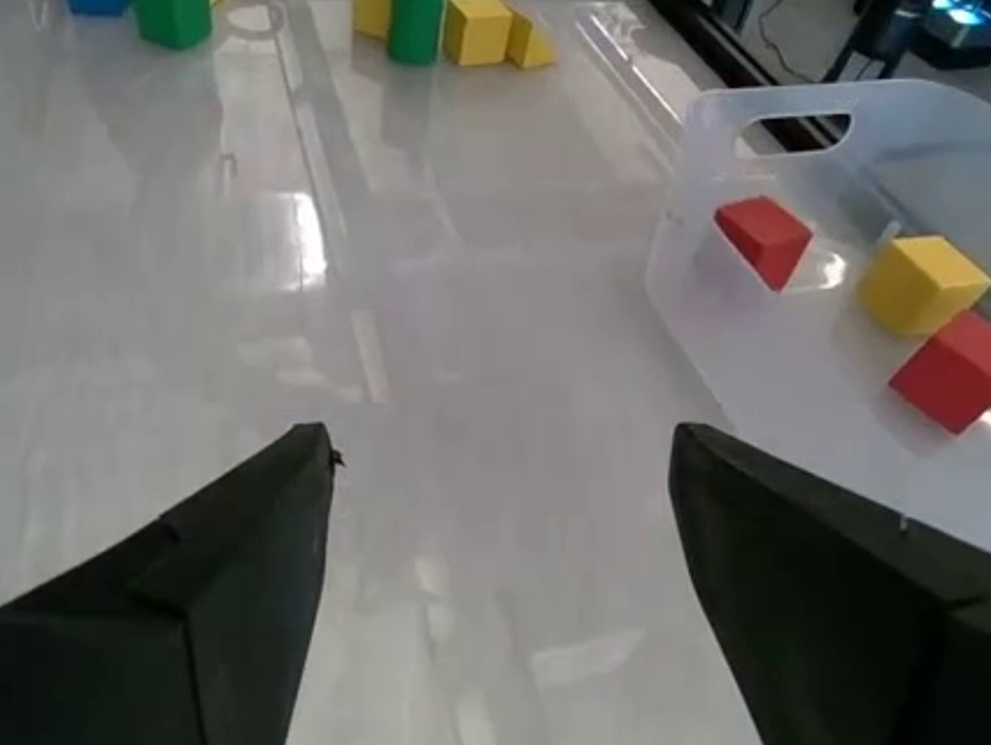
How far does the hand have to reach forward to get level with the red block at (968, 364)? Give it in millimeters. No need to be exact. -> 159 millimetres.
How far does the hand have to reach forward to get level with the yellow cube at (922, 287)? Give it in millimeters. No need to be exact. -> 203 millimetres.
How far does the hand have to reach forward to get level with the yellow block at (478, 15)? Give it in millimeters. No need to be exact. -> 386 millimetres.
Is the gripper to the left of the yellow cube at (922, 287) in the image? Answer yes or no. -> Yes.
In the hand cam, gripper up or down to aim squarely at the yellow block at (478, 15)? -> Up.
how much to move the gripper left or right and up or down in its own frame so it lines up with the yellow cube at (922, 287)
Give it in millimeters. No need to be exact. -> Right 196 millimetres and down 34 millimetres.
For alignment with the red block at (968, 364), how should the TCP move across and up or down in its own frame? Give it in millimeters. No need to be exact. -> Right 190 millimetres and down 50 millimetres.
